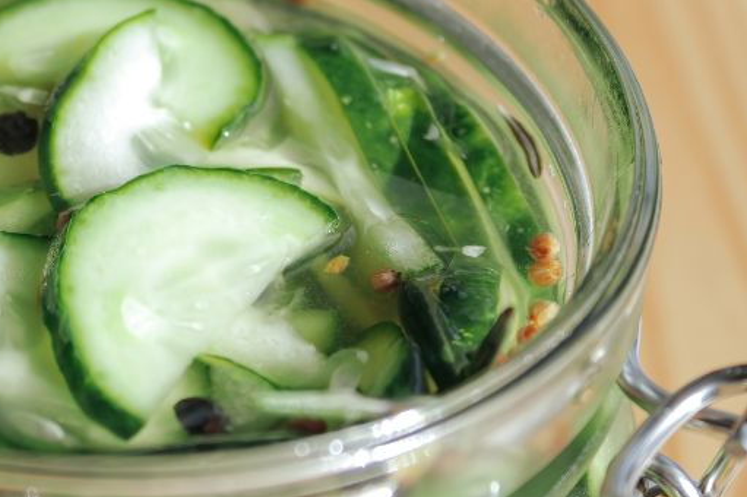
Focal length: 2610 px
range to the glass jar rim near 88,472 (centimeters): 20.9
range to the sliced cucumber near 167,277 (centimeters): 23.6
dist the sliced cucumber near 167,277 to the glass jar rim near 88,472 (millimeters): 33
